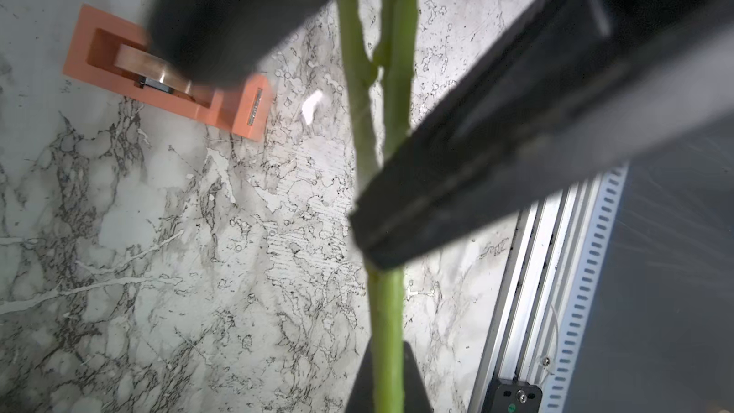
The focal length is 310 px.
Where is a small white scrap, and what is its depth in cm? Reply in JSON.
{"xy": [311, 110], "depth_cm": 27.8}
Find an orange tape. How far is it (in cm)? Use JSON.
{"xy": [92, 60], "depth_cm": 19.1}
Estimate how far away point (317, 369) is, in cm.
29.9
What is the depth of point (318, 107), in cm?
27.9
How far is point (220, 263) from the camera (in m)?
0.267
